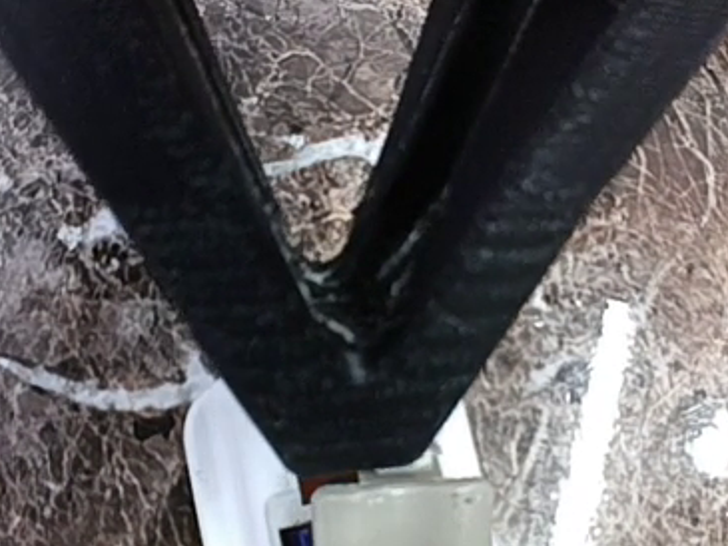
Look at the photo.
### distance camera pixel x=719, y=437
Close to 130 millimeters.

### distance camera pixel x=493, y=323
Close to 65 millimeters.

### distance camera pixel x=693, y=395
Close to 133 millimeters.

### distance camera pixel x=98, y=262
Close to 140 millimeters.

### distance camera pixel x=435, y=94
Close to 63 millimeters.

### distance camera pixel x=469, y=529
Close to 84 millimeters.

